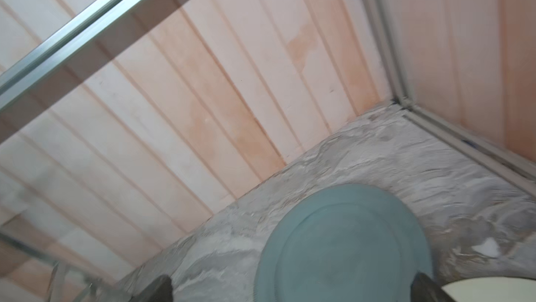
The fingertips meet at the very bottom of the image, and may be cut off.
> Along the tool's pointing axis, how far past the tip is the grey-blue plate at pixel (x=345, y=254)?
159 mm or so.
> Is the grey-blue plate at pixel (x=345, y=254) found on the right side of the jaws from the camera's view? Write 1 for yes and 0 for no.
1
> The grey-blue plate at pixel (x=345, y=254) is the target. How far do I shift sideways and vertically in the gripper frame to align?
Shift 72 mm right and 167 mm down.
